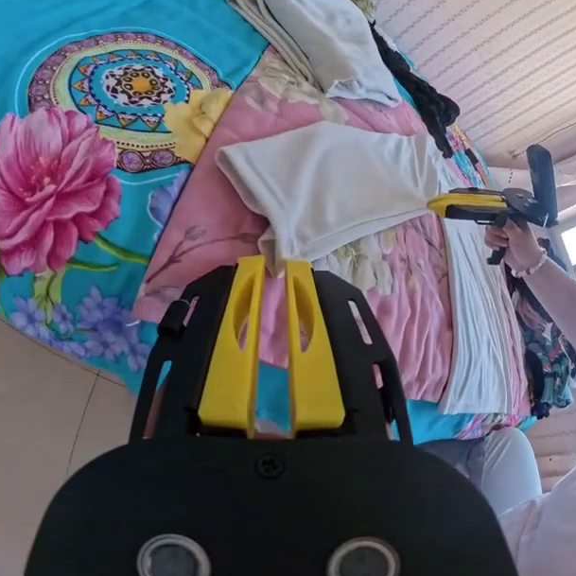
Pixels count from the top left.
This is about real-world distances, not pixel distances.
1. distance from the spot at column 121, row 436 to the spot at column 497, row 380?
approximately 863 mm
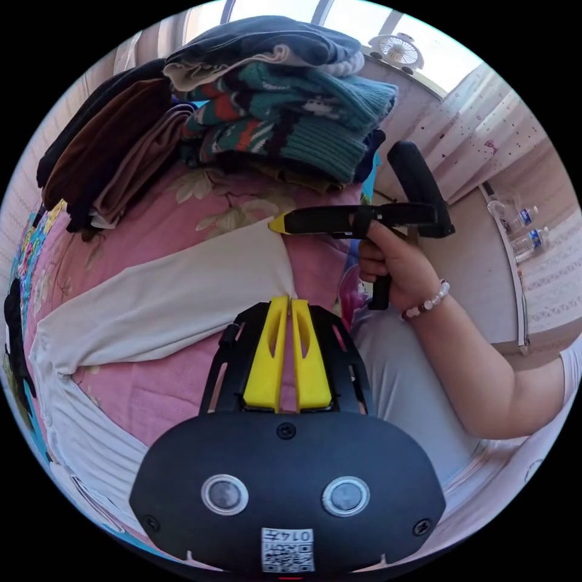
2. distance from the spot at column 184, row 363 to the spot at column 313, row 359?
approximately 181 mm
